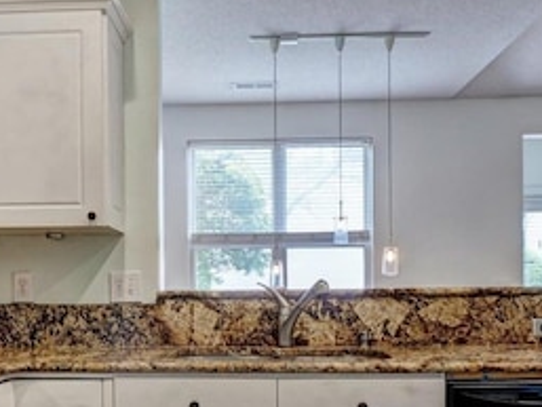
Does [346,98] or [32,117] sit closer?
[32,117]

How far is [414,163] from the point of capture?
608 centimetres

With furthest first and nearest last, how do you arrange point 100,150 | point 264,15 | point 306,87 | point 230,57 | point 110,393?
point 306,87 > point 230,57 > point 264,15 > point 100,150 > point 110,393

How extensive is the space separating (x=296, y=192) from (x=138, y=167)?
3.51 meters

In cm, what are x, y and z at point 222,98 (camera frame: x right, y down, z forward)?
(-40, -82, 591)

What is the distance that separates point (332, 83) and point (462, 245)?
170 cm

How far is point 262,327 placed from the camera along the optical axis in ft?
8.65

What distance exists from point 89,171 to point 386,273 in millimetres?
3346

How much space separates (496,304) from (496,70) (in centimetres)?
318

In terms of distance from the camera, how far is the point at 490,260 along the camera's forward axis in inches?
235

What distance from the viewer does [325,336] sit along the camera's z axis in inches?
103

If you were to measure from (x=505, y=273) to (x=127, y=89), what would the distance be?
4.11 metres

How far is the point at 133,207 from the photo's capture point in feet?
8.82

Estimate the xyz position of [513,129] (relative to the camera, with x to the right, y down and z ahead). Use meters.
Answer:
(1.93, -0.57, 6.13)

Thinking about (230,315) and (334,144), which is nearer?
(230,315)

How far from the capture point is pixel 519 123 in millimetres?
6144

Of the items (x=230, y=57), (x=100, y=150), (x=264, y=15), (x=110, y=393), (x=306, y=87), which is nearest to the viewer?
(x=110, y=393)

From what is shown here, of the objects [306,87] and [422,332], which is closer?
[422,332]

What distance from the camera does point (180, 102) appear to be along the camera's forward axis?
6.02 meters

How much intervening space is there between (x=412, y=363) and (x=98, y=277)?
121 centimetres

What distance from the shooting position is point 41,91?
2.44 metres

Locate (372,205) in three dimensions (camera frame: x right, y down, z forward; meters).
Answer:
(0.82, 0.03, 6.10)

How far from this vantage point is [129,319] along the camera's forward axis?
261 cm
